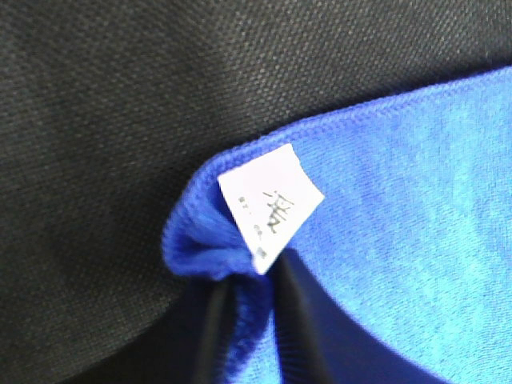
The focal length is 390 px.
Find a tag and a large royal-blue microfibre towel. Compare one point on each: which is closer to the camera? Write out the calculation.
Tag: at (270, 196), depth ≈ 11.0 cm
Large royal-blue microfibre towel: at (406, 242), depth ≈ 13.7 cm
Compare the depths: 11.0 < 13.7
Closer to the camera: tag
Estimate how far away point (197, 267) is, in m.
0.104
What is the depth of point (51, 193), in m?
0.100
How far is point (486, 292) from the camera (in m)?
0.153
